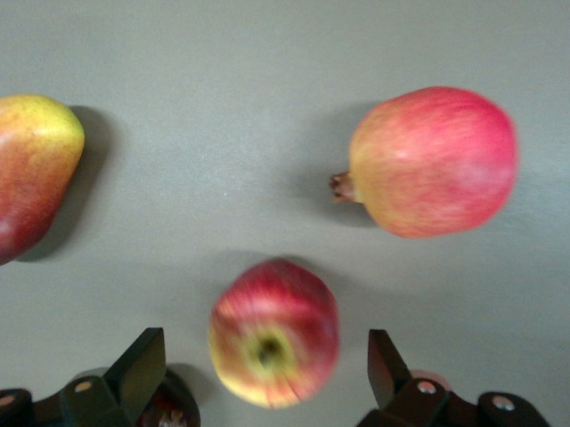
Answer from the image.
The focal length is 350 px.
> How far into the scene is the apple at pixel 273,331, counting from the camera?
It's 16.3 cm away.
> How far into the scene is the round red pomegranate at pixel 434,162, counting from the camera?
It's 14.0 cm away.
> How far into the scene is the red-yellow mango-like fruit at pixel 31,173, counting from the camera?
It's 18.9 cm away.
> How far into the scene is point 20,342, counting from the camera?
It's 24.9 cm away.
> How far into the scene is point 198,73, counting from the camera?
It's 21.5 cm away.
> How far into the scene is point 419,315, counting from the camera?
It's 22.0 cm away.
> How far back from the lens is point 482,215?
Depth: 15.0 cm.
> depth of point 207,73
I'd estimate 21.5 cm.
